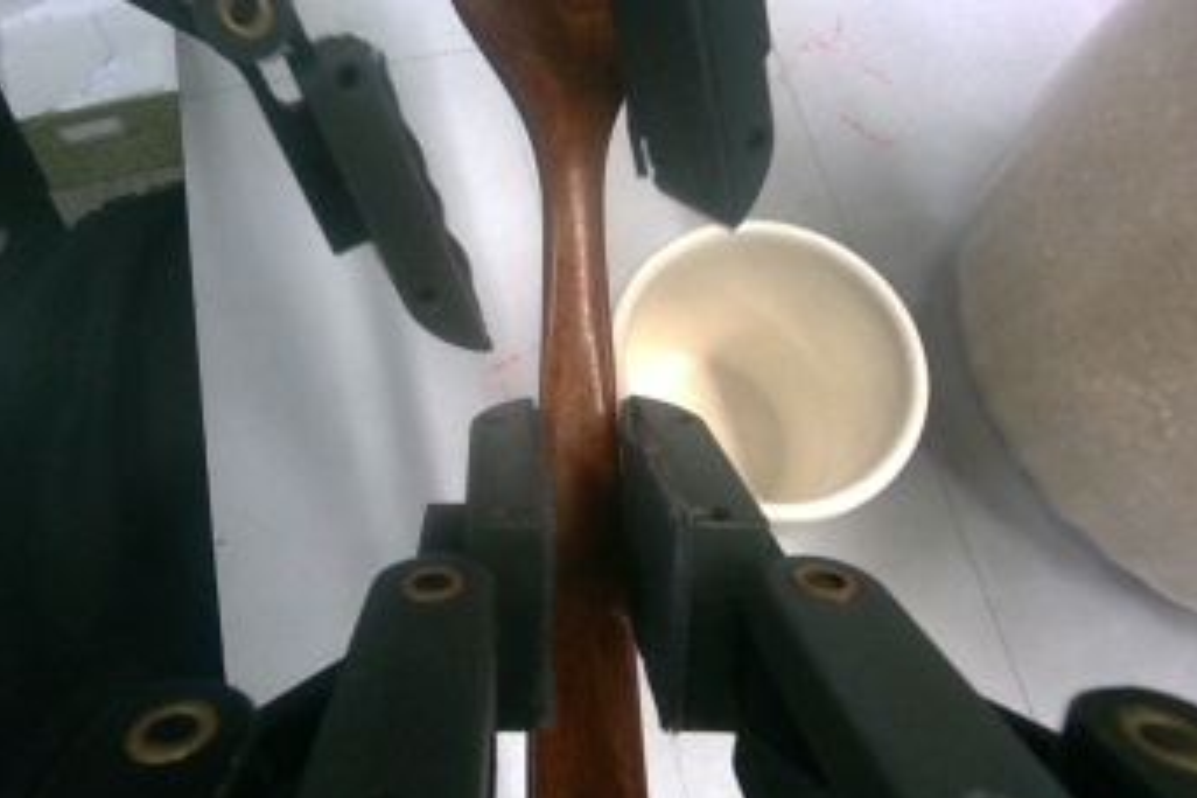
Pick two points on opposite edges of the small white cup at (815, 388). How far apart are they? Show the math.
Physical size ≈ 6.2 cm
Edge pixels: (658, 254), (902, 463)
Size in the image = √((902 - 658)² + (463 - 254)²) = 321 px
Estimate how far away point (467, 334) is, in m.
0.098
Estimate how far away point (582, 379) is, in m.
0.095
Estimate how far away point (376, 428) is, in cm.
21.6
